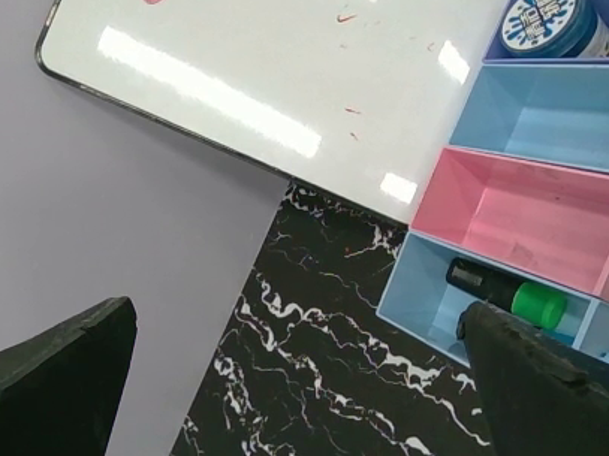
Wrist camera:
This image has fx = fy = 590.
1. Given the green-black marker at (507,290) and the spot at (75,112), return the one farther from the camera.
spot at (75,112)
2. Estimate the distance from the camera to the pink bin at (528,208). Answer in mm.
474
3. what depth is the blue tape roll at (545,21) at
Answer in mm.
436
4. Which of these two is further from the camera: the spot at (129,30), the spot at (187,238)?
spot at (187,238)
